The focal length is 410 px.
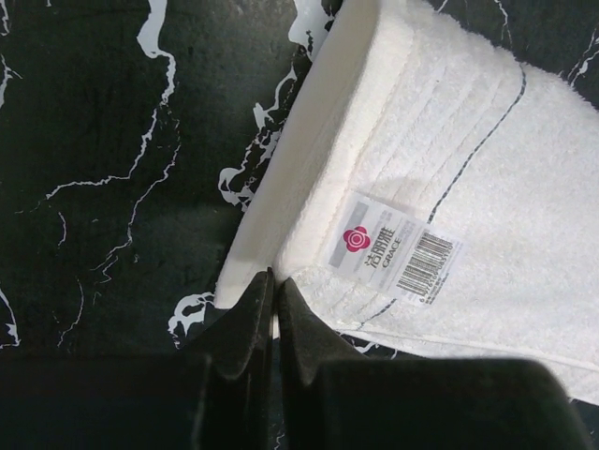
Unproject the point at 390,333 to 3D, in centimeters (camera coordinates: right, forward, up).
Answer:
(5.1, 22.8, -6.1)

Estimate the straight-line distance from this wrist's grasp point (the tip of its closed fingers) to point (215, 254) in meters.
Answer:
0.048

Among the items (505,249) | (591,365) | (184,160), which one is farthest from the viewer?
(591,365)

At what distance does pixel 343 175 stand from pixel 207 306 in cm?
9.5

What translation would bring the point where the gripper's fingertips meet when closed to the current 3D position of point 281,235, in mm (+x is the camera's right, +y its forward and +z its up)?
(1, 18, 16)

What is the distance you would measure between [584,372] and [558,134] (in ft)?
0.715

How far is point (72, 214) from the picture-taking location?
158 mm

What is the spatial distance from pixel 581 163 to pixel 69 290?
248 mm

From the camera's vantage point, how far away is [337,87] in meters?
0.148

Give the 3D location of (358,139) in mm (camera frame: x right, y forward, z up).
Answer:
(23, 157, 33)

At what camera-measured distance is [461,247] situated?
0.209 metres

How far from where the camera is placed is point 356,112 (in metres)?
0.149

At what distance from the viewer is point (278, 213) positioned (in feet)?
0.549

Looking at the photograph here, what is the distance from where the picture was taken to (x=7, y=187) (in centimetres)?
14.7

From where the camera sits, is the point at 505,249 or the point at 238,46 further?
the point at 505,249

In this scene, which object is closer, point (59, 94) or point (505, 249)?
point (59, 94)

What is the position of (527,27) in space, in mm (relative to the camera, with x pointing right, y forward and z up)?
(93, 169, 81)

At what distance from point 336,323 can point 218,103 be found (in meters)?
0.125

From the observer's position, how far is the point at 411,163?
6.98 inches

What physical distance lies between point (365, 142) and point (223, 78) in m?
0.060

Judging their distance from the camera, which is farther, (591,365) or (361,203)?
(591,365)

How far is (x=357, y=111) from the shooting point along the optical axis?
149 mm

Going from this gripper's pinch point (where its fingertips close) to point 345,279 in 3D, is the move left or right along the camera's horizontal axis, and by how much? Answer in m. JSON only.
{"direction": "right", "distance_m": 0.031}

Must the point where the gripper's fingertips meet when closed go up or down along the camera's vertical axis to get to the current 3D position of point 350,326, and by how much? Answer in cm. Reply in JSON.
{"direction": "down", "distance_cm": 3.4}

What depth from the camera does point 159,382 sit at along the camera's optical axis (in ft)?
0.104

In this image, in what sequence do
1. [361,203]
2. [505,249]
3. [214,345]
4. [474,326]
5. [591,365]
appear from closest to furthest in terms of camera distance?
[214,345], [361,203], [505,249], [474,326], [591,365]

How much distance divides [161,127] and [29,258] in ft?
0.263
